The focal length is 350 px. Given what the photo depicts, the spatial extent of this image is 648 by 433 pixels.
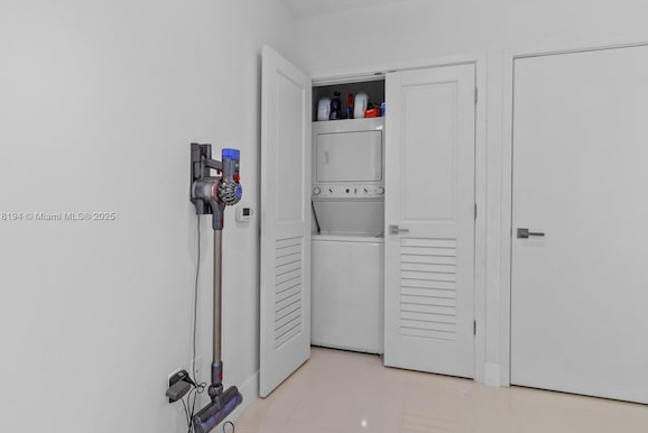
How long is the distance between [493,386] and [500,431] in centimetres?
48

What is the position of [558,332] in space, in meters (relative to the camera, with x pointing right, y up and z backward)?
(1.44, -0.71, -2.13)

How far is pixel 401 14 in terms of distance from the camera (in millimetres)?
2431

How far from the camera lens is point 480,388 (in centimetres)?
219

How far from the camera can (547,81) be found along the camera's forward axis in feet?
6.97

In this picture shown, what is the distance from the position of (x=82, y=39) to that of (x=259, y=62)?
118 centimetres

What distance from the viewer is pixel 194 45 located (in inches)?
62.2

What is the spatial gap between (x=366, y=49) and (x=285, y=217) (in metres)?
1.34

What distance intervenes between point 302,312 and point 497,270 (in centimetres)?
132

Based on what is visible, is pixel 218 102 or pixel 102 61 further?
pixel 218 102

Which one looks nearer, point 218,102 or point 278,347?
point 218,102

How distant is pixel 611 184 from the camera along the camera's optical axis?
79.8 inches

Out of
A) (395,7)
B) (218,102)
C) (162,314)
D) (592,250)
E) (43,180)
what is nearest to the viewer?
(43,180)

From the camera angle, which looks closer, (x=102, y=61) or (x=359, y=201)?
(x=102, y=61)

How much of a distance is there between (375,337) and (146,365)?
1691mm

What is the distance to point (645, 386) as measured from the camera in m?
1.98

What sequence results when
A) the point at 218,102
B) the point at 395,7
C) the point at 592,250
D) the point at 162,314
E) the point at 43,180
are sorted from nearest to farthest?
the point at 43,180, the point at 162,314, the point at 218,102, the point at 592,250, the point at 395,7

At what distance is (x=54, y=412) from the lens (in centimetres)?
103

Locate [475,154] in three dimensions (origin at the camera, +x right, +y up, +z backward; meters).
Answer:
(0.98, 0.40, -2.26)

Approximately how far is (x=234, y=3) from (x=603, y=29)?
2.11 m

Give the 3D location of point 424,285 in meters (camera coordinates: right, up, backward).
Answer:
(0.69, -0.47, -2.40)

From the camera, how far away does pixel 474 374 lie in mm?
2274

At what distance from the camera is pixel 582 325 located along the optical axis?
2.09 metres
